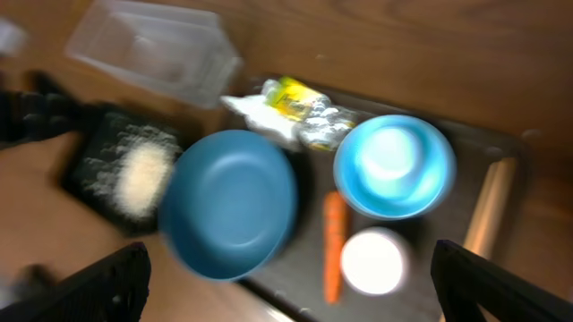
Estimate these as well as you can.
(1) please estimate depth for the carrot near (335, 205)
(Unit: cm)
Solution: About 35.5 centimeters.
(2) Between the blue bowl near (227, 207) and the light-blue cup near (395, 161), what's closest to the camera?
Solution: The light-blue cup.
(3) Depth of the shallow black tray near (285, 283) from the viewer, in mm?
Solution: About 375 millimeters.
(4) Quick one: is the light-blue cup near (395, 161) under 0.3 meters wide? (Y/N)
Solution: Y.
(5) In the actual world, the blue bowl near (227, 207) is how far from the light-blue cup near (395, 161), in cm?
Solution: About 25.3 centimeters.
